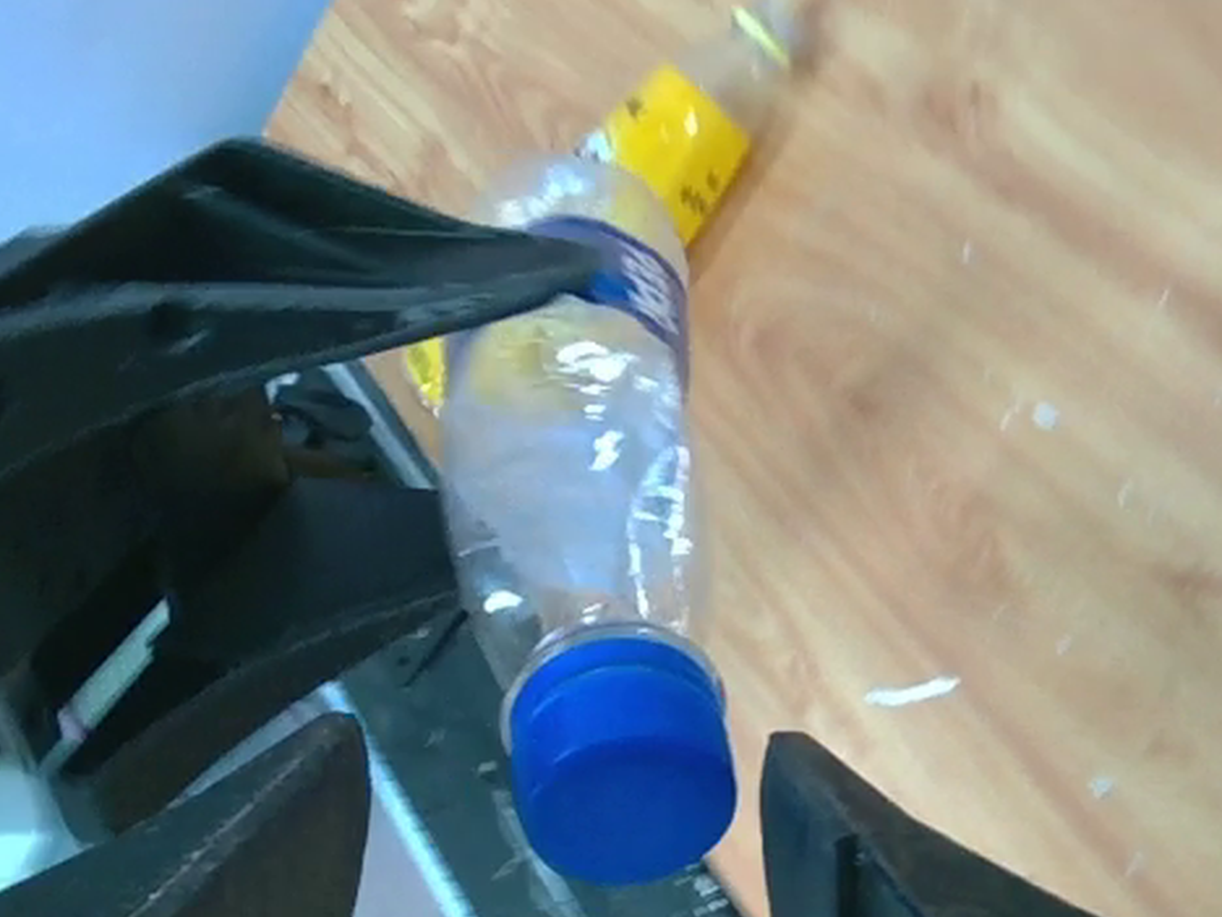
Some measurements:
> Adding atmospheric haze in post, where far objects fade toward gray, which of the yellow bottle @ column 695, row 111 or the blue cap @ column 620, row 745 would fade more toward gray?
The yellow bottle.
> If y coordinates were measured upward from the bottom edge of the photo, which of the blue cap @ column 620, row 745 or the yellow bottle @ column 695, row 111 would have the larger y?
The yellow bottle.
